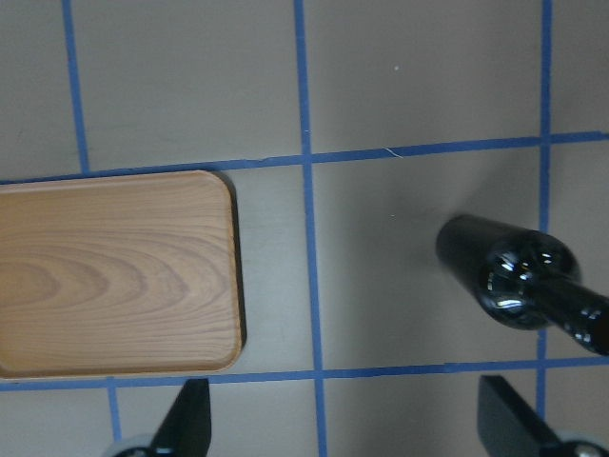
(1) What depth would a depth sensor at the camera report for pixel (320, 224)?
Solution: About 47.3 centimeters
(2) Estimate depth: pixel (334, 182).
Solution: About 46.6 centimeters
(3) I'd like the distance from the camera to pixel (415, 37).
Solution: About 44.2 centimeters
